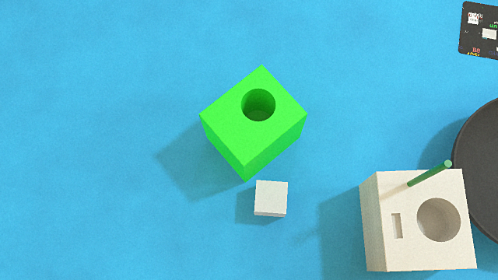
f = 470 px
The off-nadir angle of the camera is 15 deg.
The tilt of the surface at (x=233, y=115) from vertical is 90 deg.
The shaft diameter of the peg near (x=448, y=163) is 0.4cm.
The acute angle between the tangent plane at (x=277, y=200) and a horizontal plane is 0 deg.
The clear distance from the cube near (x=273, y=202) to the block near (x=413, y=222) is 6.1cm.
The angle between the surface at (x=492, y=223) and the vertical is 59 deg.
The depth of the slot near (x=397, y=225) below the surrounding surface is 0.5cm.
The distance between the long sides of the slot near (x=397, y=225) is 0.6cm.
